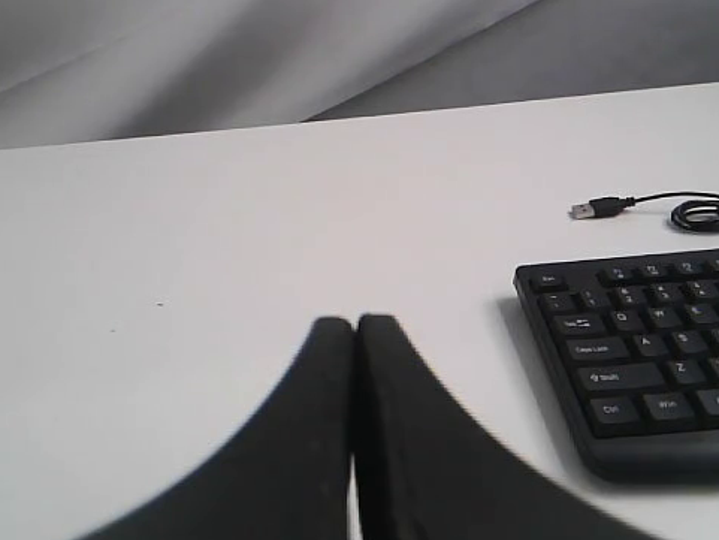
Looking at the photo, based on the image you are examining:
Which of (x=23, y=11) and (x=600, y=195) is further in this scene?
(x=23, y=11)

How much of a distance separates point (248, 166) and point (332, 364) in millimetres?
490

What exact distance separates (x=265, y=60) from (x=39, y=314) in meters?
0.431

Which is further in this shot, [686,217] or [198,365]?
[686,217]

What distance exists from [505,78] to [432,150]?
0.329 m

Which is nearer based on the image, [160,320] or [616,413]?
[616,413]

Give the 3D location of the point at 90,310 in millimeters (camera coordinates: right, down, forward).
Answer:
(-157, 23, 432)

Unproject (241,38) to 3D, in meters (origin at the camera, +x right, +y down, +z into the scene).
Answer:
(-0.122, -0.239, 0.743)

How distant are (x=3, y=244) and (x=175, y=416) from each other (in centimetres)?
20.5

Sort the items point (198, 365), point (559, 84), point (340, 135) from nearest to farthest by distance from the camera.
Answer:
point (198, 365) → point (340, 135) → point (559, 84)

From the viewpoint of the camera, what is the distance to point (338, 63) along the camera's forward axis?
0.800 meters

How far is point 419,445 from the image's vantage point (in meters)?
0.080

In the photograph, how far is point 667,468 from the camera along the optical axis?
1.100 feet

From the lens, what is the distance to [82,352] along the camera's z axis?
0.402 meters

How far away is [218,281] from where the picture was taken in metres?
0.456

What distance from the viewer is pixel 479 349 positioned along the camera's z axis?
0.411 m

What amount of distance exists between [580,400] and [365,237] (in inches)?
7.65

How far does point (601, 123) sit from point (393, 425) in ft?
1.970

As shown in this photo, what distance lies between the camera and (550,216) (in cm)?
52.0

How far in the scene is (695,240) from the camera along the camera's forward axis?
49.8cm

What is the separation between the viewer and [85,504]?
32.7 cm

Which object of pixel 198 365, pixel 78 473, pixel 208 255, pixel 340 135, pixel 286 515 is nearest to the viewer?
pixel 286 515

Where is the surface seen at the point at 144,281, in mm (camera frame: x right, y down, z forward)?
(-132, 7, 454)
